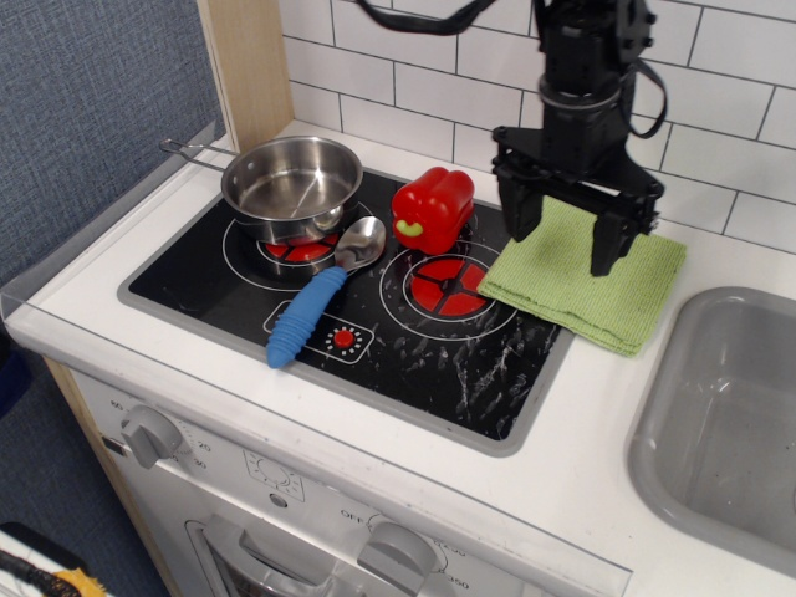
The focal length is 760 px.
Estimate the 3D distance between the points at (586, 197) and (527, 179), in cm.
3.9
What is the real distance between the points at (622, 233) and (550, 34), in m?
0.11
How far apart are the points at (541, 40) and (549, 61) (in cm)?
1.2
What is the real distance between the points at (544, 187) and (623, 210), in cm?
5.2
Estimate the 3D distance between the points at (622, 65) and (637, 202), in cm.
7.5
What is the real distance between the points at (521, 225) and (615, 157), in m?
0.08
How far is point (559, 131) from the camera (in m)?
0.39
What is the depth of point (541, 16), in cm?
35.8
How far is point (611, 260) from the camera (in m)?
0.42
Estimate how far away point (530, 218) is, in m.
0.47
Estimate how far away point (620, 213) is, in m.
0.40
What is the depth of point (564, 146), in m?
0.40
